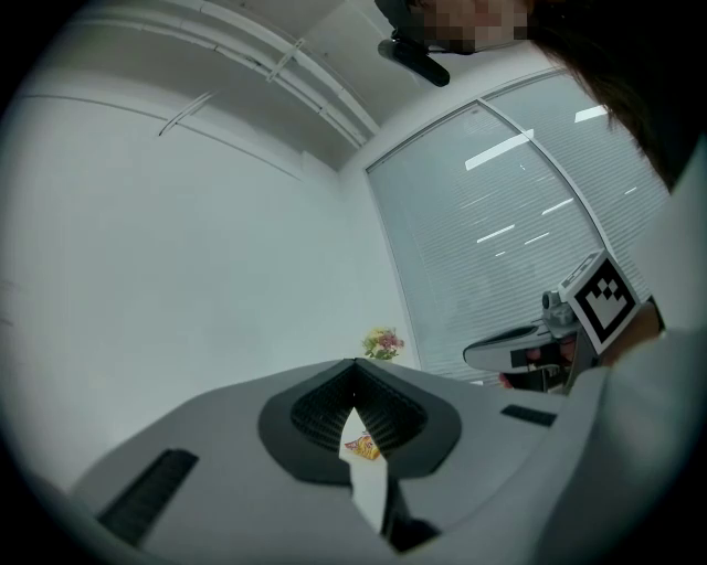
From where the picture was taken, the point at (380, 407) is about 0.08 m away.
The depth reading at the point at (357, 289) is 1.10 m.
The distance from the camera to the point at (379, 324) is 0.97 m.
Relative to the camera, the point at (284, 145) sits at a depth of 1.03 m.
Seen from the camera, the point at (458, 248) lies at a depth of 0.77 m.
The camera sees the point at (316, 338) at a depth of 0.74 m.
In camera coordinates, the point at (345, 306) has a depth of 0.96 m.
